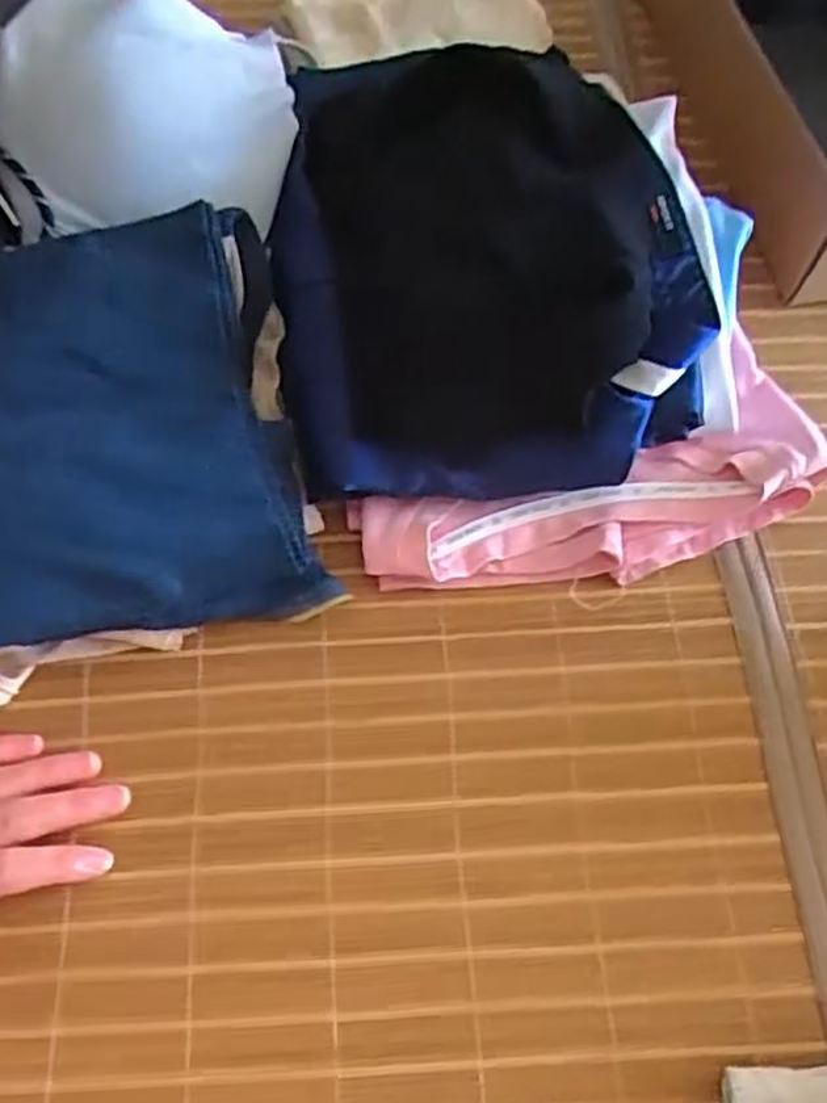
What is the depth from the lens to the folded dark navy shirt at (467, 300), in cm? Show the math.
Edge pixels: (493, 48), (493, 498)
Actual span parallel to the image plane: about 23.9 cm
Span in the image = 498 - 48 = 450 px
Focal length: about 880 px
Depth = focal length * actual span / span in the image = 880 * 23.9 / 450 = 46.7 cm
